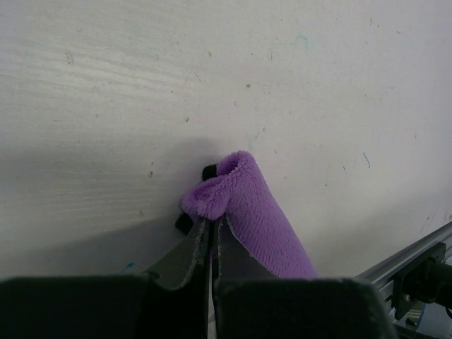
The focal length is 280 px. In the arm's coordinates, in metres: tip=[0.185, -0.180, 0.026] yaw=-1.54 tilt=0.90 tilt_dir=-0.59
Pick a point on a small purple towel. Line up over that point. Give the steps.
Small purple towel: pixel (239, 194)
Going straight down, the gripper lands at: (196, 208)
Gap right in the image ~ 0.007 m
Gap up in the image ~ 0.014 m
Image right, in the arm's axes = (cos(yaw), sin(yaw)) = (cos(-1.54), sin(-1.54)) = (0.031, -1.000)
Image up, in the arm's axes = (-sin(yaw), cos(yaw)) = (1.000, 0.031)
Move = gap right * image right + gap up * image up = 0.007 * (0.031, -1.000) + 0.014 * (1.000, 0.031) = (0.014, -0.007) m
New position = tip + move = (0.185, -0.180) + (0.014, -0.007) = (0.199, -0.187) m
Length of the move = sqrt(0.014**2 + (-0.007)**2) = 0.016 m
Lined up to begin with (within 0.02 m)? 0.016 < 0.02, so yes
